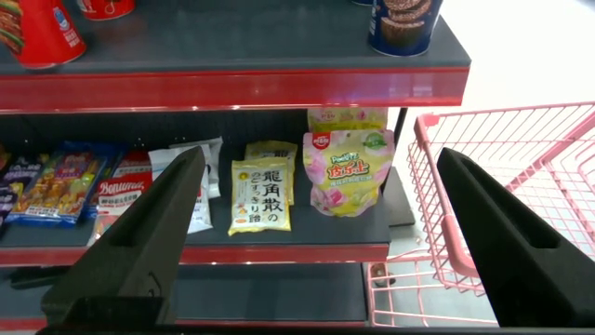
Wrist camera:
Does the point at 323,216 lie beyond 30 cm of the camera? (yes/no)
=> yes
Out of the pink-and-green pouch near 349,172 and the yellow packet near 260,197, which one is the farther away? Tell me briefly.
=> Looks like the yellow packet.
Distance, the yellow packet near 260,197 to the point at 323,216? Tell me briefly.
=> About 14.9 cm.
Please compare the point at 286,20 and the point at 376,222 and say which is nearer to the camera. Tell me briefly.
=> The point at 286,20, I think.
Depth-wise, the point at 18,212 or the point at 483,248: which comes first? Tell me briefly.
=> The closer one is the point at 483,248.
Depth estimate for the point at 338,163, please. Tell me briefly.
=> Somewhere near 58.3 cm.
Would the point at 142,35 be more than 26 cm from the camera in this shot? (yes/no)
=> yes
